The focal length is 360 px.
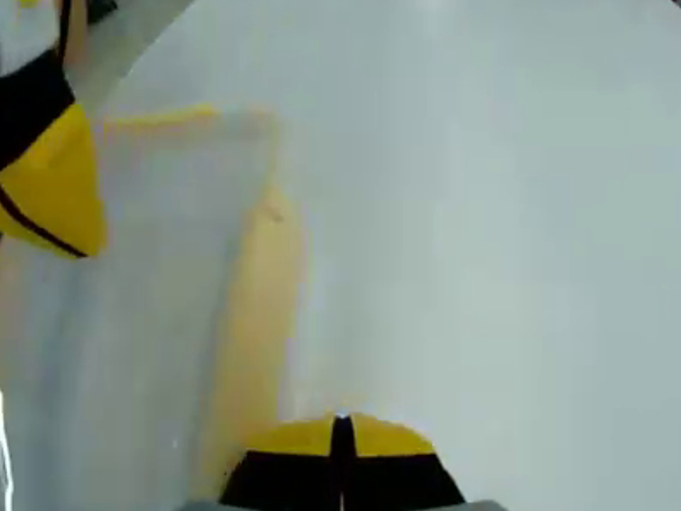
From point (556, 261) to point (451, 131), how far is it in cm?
11.0

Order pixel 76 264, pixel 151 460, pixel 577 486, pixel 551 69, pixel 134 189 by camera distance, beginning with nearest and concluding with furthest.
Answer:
pixel 577 486 < pixel 151 460 < pixel 76 264 < pixel 134 189 < pixel 551 69

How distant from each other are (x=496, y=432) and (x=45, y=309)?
11.09 inches

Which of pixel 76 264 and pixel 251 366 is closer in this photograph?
pixel 251 366

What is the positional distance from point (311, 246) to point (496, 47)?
27.1cm

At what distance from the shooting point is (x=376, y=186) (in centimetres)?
20.6

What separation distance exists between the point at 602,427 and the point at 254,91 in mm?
324

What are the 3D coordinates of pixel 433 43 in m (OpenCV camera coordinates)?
(0.085, -0.195, 0.284)

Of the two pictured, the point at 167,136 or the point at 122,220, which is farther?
the point at 167,136

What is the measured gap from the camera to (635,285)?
0.524 ft

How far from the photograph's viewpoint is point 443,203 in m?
0.196

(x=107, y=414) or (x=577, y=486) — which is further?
(x=107, y=414)

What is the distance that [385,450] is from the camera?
8.0 cm

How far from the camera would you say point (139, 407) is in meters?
0.153

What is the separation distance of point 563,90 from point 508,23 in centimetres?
13.2

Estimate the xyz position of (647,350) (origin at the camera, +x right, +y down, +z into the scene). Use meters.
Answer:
(0.170, 0.052, 0.141)

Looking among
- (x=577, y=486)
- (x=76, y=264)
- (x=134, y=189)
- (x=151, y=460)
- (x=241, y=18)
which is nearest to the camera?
(x=577, y=486)

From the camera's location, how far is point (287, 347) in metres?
0.165

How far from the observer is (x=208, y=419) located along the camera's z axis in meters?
0.150

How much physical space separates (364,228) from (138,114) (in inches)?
9.59

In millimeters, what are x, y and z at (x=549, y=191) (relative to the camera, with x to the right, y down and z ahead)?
(130, -40, 195)

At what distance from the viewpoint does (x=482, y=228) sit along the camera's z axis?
0.611 ft

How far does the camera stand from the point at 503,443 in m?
0.133
